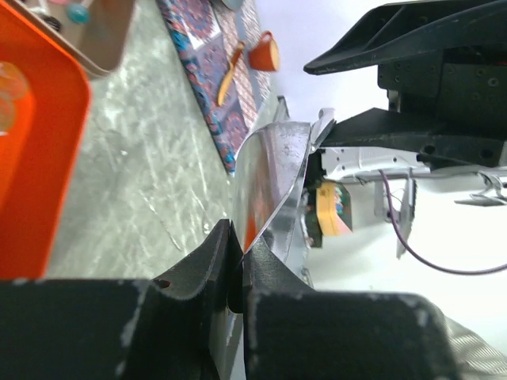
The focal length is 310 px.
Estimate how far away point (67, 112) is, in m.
0.205
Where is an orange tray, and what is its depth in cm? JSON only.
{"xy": [36, 172], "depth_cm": 19.9}
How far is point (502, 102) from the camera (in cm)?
18.2
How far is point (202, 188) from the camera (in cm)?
45.3
